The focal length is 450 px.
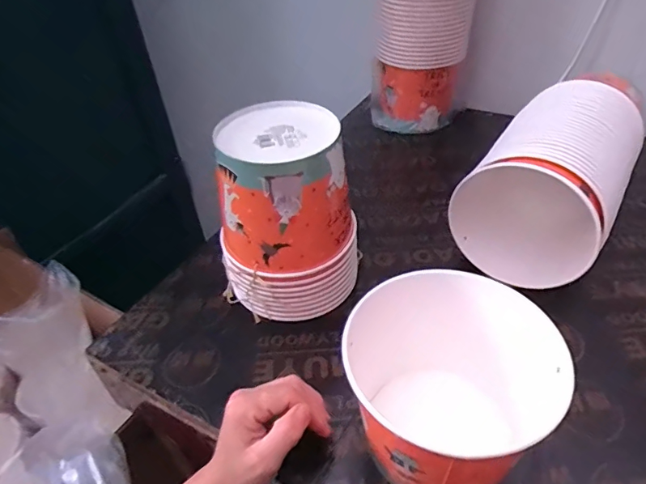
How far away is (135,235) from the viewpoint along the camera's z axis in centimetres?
146.0

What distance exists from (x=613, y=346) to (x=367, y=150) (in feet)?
1.664

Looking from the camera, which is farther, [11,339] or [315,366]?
[11,339]

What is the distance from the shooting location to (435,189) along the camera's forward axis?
74.6 centimetres

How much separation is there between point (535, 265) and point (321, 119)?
39.1cm

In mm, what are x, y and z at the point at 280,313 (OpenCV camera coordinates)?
(-51, 85, 541)

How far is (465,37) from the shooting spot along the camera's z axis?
777 mm

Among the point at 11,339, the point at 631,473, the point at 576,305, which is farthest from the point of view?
the point at 11,339

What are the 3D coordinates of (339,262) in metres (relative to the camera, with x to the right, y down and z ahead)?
(0.019, 0.024, 0.533)

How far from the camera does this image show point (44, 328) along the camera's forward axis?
0.798 metres

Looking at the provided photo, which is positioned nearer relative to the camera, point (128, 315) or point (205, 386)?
point (205, 386)

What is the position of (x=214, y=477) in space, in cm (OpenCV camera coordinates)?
(-8.9, 19.2, 37.1)

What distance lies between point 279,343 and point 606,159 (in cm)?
46.9

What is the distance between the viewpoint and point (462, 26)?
76.3 cm

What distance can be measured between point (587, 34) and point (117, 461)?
968mm

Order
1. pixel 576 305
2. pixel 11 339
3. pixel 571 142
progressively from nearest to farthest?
pixel 576 305, pixel 571 142, pixel 11 339

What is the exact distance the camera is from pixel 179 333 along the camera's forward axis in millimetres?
558

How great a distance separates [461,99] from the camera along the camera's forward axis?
92.4 centimetres

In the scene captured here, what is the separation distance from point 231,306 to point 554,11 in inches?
29.33

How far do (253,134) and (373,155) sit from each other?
0.395m

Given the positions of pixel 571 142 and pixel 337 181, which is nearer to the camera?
pixel 337 181

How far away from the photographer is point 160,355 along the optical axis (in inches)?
21.00

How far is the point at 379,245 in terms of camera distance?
2.113 feet
